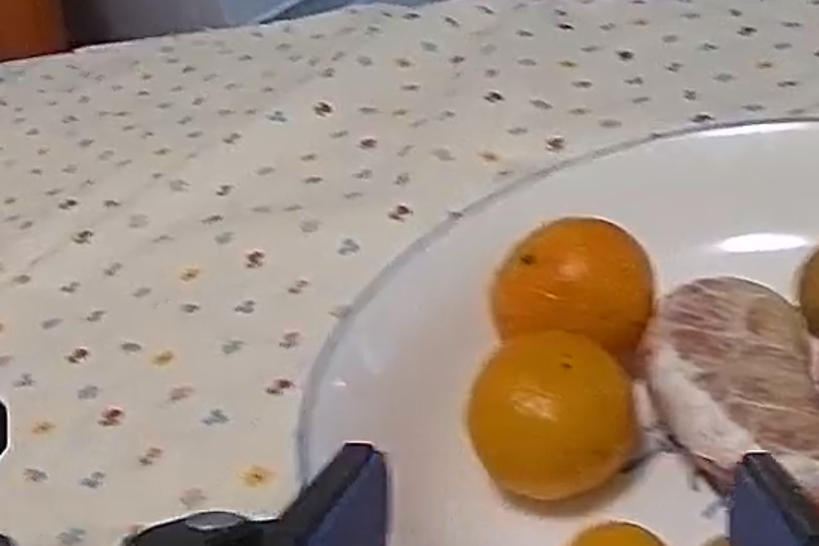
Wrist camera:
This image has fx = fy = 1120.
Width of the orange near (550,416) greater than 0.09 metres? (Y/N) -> N.
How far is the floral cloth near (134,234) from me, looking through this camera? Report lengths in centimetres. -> 42.5 centimetres.
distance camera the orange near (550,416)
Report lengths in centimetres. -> 24.3 centimetres.
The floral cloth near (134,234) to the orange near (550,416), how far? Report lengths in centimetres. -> 24.9 centimetres.
